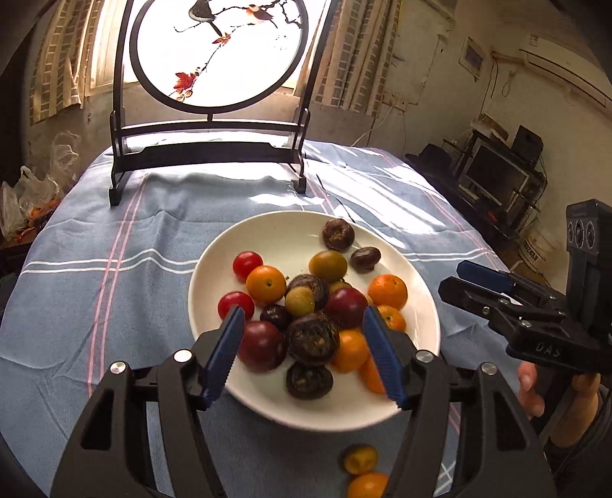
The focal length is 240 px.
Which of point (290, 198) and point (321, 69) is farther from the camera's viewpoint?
point (321, 69)

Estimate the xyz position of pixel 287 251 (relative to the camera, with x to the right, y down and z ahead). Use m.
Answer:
(-0.019, -0.001, 0.287)

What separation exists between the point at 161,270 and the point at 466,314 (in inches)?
15.27

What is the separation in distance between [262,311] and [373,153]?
28.64 inches

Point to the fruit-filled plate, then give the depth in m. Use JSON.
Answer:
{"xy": [214, 276], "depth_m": 0.218}

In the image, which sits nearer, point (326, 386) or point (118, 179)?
point (326, 386)

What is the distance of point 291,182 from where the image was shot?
45.7 cm

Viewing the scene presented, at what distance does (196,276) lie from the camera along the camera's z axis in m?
0.199

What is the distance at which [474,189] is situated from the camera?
1.268 meters

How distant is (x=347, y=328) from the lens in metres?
0.197

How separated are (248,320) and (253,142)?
34.3 cm

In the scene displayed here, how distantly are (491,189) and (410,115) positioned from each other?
71.6 centimetres

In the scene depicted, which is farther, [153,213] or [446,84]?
[446,84]

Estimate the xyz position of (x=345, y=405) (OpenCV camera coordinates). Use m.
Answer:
(0.035, 0.128, 0.163)

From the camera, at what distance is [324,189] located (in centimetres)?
45.1

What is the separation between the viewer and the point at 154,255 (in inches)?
8.71

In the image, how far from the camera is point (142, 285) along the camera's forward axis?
0.640ft

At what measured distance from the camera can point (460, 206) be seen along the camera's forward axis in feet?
3.216
